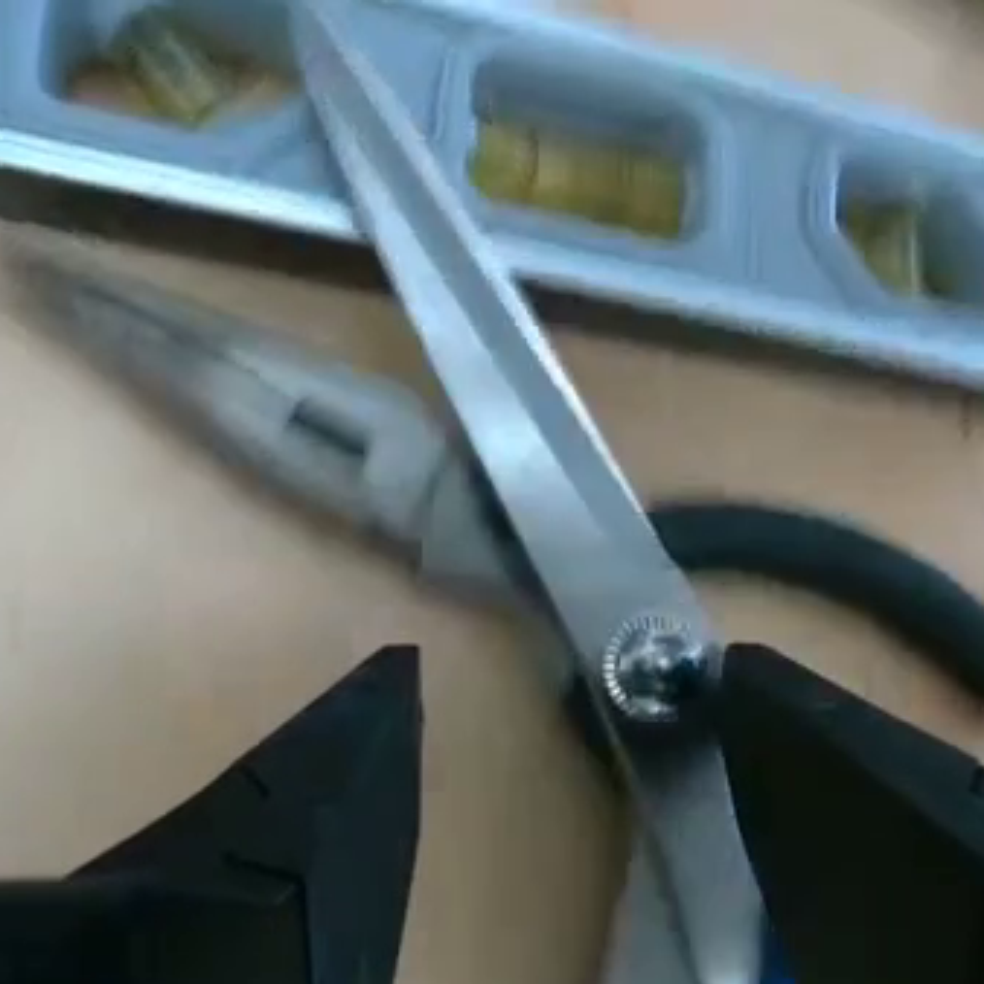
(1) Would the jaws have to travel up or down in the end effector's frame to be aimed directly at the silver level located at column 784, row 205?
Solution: Up.
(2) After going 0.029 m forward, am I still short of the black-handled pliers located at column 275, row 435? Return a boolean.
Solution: False
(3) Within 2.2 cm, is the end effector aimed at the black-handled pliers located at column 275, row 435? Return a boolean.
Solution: False
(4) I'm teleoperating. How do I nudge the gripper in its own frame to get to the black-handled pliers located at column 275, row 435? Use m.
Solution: 0.037 m left, then 0.027 m up, then 0.015 m forward.
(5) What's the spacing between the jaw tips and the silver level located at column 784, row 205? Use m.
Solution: About 0.078 m.
